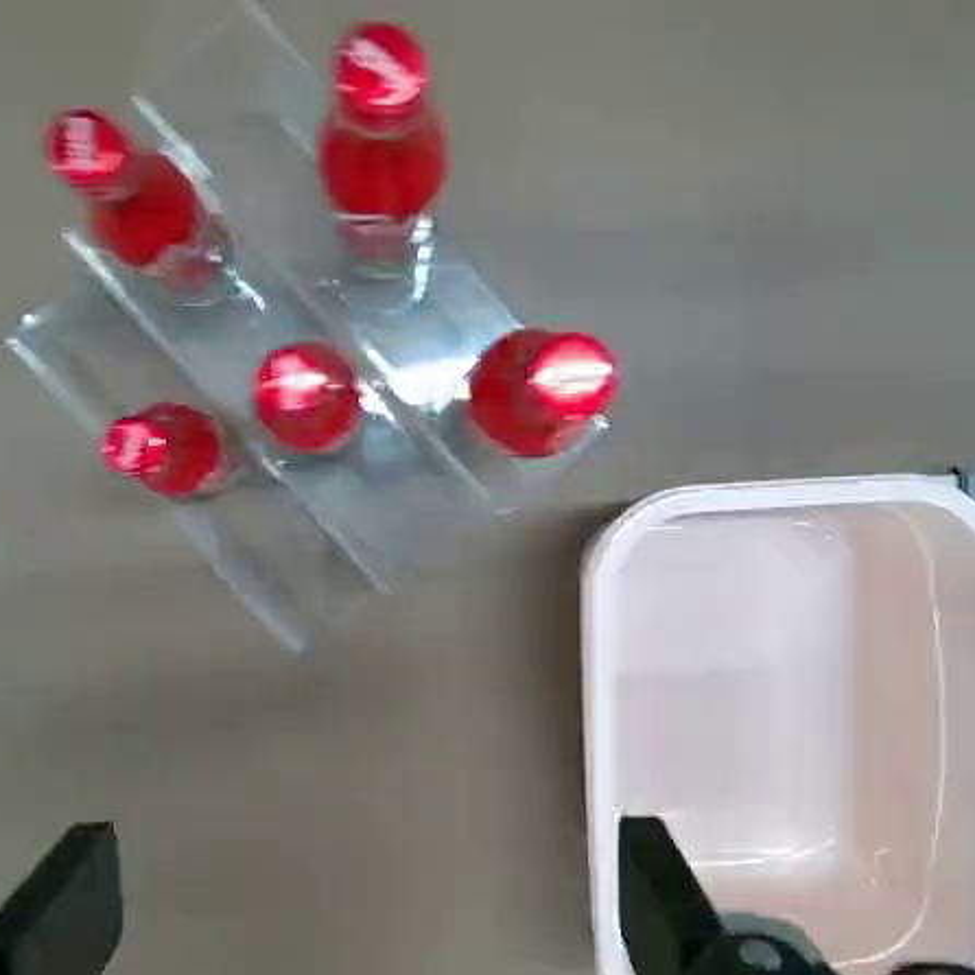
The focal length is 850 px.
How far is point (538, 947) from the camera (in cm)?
62.5
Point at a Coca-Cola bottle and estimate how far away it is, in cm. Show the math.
Pixel: (149, 219)
Edges: (100, 244), (176, 169)
Span in pixels = sqrt((176 - 100)^2 + (244 - 169)^2) = 107 px
Physical span: about 4.8 cm
Depth = focal length * physical span / span in pixels = 850 * 4.8 / 107 = 38.1 cm
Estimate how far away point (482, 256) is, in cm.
57.3
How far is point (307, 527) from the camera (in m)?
0.589
